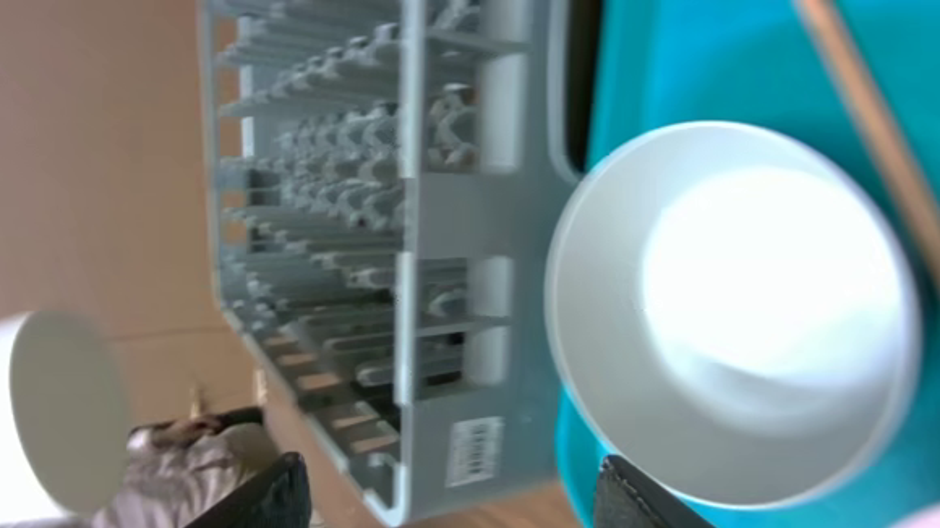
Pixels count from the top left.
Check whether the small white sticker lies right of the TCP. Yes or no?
yes
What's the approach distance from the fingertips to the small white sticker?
119 millimeters
